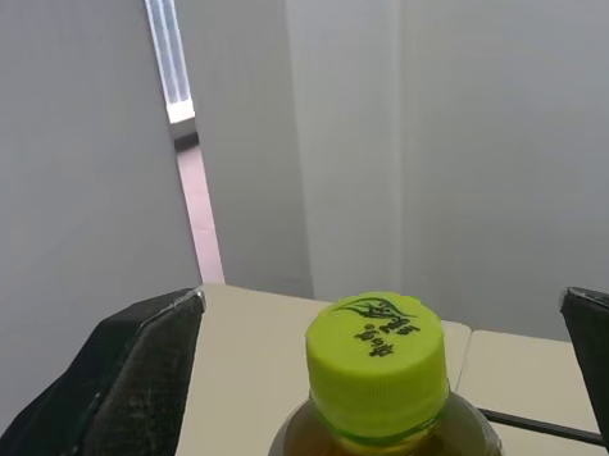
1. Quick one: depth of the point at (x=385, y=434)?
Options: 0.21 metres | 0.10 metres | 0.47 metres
0.10 metres
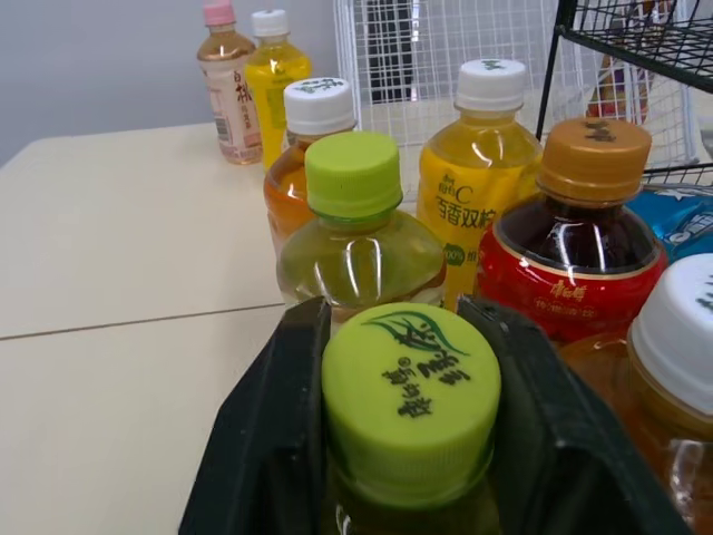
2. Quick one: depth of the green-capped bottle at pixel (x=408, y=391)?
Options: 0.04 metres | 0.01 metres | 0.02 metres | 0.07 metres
0.07 metres
